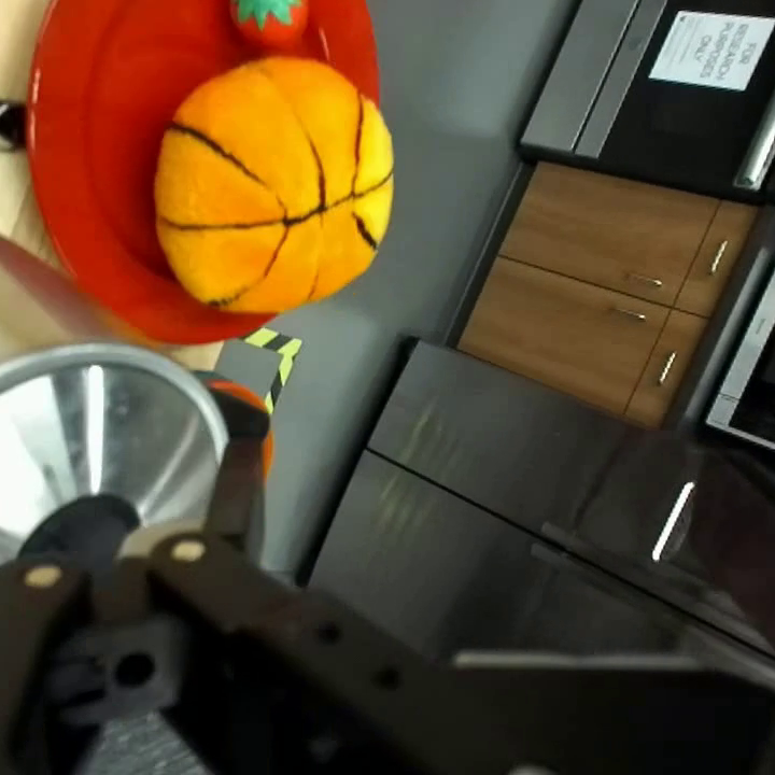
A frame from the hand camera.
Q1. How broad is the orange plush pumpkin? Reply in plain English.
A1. It's about 5.2 in across.

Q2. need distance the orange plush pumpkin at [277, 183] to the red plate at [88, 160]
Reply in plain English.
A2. ~3.9 in

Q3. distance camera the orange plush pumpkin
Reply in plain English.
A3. 15.7 in, roughly.

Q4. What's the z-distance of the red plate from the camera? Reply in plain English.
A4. Roughly 16.1 in.

